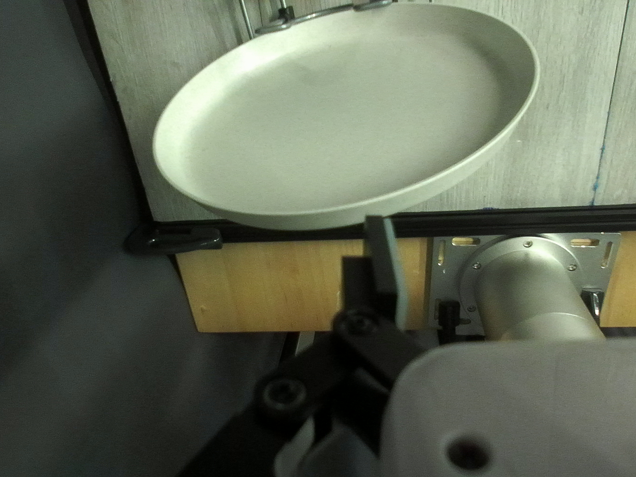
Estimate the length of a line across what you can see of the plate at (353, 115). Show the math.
Actual size ≈ 23.8 cm
Opposite edges: (161, 172), (538, 61)
Size in pixels = sqrt((538 - 161)^2 + (172 - 61)^2) = 393 px
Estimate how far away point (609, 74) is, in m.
0.42
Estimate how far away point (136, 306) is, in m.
0.51
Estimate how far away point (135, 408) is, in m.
0.49
